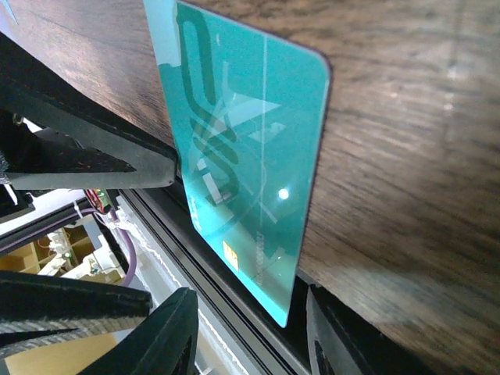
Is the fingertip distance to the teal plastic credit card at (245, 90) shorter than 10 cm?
Yes.
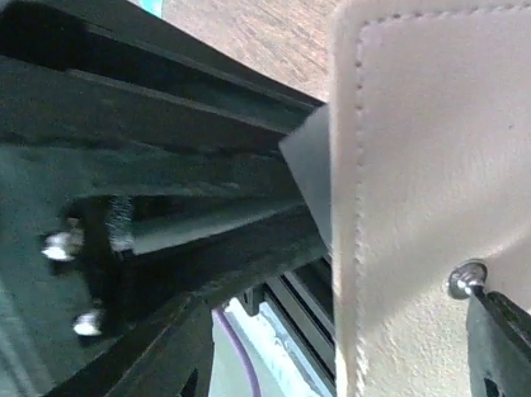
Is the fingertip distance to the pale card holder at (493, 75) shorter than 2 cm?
No.
